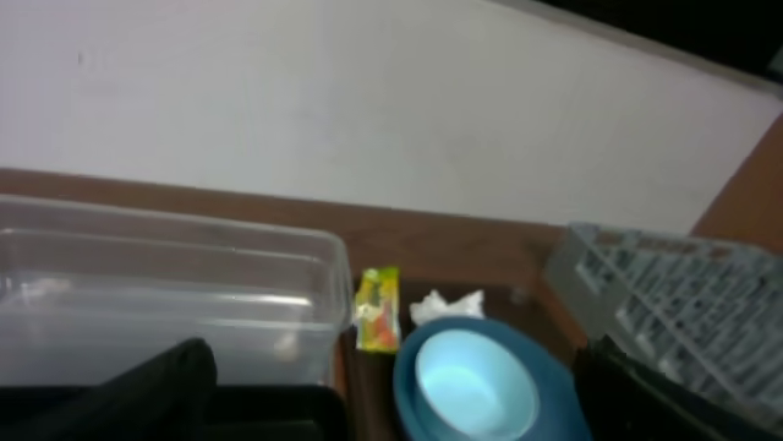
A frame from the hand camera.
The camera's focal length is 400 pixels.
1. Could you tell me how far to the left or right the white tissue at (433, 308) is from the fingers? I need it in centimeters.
4.8cm right.
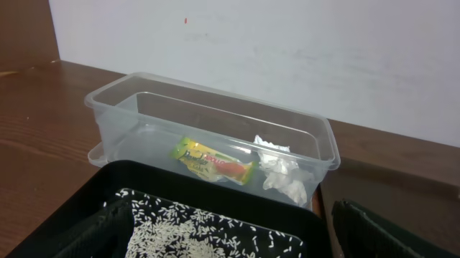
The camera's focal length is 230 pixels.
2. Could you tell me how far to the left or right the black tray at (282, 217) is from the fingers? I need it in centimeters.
6.1cm right.
